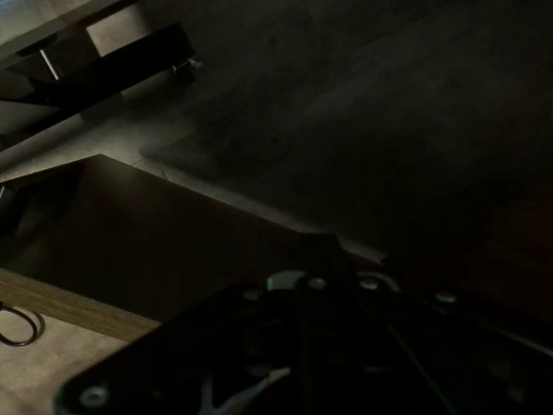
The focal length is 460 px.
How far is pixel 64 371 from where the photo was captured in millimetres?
1101

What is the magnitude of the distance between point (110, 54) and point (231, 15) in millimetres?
303

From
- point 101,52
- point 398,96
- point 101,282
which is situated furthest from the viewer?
point 398,96

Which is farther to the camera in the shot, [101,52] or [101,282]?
[101,52]

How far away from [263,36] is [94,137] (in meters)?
0.442

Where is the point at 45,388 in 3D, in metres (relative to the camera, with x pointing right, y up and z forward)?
(-0.578, -0.455, 1.099)

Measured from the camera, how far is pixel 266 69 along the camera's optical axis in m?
1.060

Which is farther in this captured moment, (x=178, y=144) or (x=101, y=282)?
(x=178, y=144)

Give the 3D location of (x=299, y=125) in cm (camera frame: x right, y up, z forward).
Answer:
(5.2, 19.1, 110.1)

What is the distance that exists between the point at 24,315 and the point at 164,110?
582 mm

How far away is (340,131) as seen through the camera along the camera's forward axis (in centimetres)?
112.3

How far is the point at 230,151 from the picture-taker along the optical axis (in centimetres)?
107.9

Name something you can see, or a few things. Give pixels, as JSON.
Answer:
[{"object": "door", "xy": [125, 233]}]

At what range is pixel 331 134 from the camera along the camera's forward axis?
1120mm

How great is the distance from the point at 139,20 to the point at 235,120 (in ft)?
0.976

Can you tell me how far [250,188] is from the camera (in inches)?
43.55

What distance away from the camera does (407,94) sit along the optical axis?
44.76 inches

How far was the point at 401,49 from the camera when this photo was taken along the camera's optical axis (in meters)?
1.113
